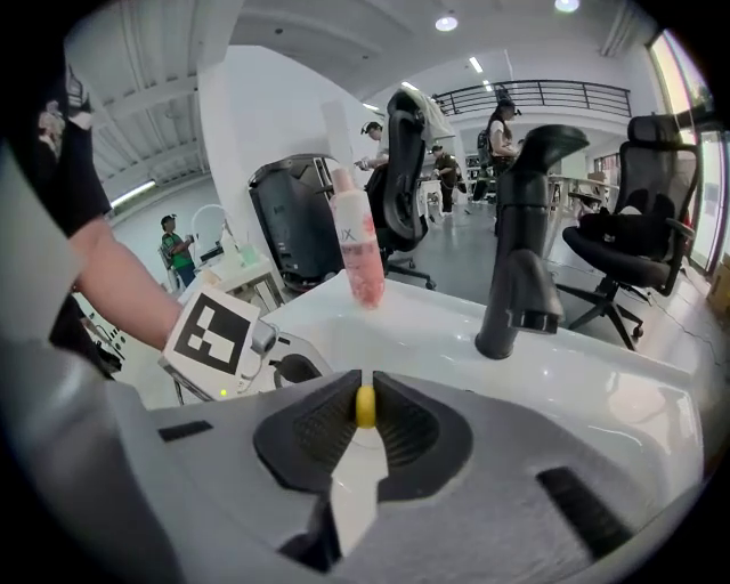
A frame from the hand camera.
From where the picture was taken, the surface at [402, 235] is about 860 mm away.
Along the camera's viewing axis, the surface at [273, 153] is 1635 mm out.
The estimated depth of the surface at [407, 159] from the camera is 718 mm.
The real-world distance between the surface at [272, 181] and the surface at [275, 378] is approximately 1342 mm.
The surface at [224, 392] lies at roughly 94 mm from the camera.
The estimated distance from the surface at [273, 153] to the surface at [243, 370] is 2522 mm.
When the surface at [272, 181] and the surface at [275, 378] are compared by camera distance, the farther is the surface at [272, 181].
